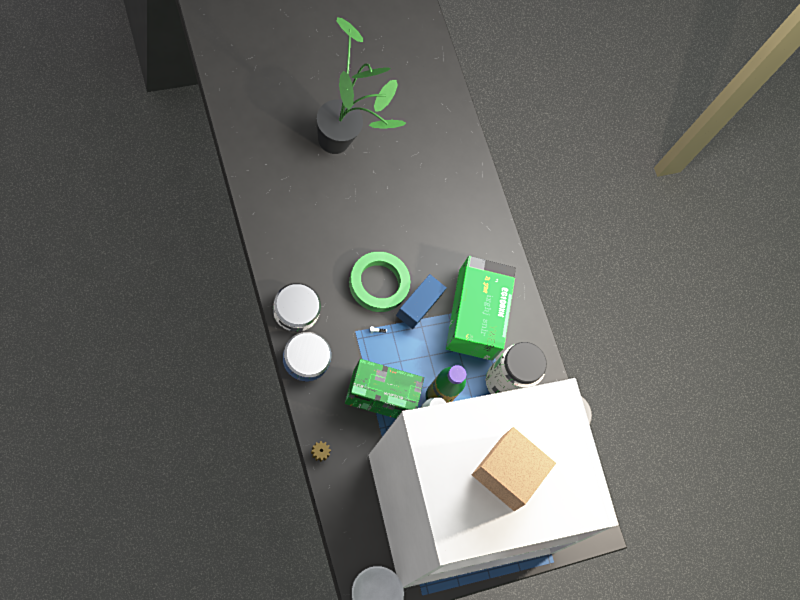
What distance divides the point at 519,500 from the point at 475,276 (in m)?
0.548

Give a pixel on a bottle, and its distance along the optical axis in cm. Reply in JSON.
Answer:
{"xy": [447, 384], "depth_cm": 203.4}

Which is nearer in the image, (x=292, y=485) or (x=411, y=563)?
(x=411, y=563)

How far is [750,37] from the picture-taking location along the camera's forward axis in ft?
12.274

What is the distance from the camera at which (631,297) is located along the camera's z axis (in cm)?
333.2

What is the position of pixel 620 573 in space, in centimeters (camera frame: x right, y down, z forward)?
(57.4, 71.1, 304.6)

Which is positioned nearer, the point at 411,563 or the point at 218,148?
the point at 411,563

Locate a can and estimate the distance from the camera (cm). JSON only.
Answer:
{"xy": [307, 356], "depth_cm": 208.8}

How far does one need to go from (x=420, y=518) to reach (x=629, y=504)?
1.450m

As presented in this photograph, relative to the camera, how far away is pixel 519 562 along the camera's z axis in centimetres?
207.1

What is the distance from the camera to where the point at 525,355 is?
206.8cm

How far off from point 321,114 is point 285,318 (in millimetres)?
402

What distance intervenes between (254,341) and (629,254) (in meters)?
1.115

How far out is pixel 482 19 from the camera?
3.559 meters

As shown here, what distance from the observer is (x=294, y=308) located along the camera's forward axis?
6.937ft

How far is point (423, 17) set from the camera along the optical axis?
2428 millimetres

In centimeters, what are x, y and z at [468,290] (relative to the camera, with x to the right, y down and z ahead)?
(12.6, -1.7, 215.1)

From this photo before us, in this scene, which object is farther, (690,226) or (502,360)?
(690,226)

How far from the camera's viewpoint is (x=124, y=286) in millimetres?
3047
